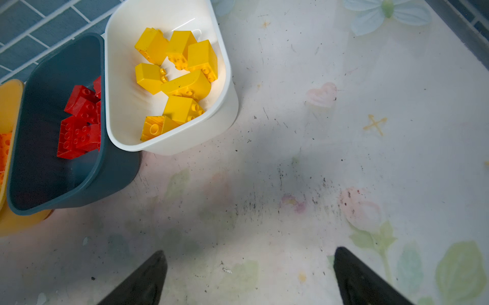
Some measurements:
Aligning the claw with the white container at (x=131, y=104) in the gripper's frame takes 16.7 cm to the left and 4.0 cm up.
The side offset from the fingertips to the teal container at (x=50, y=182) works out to 30.5 cm to the left.
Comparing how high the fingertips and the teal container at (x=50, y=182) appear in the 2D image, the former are lower.
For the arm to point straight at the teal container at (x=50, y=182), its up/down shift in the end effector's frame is 6.4 cm down.
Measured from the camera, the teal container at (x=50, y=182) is 26.7 cm away.
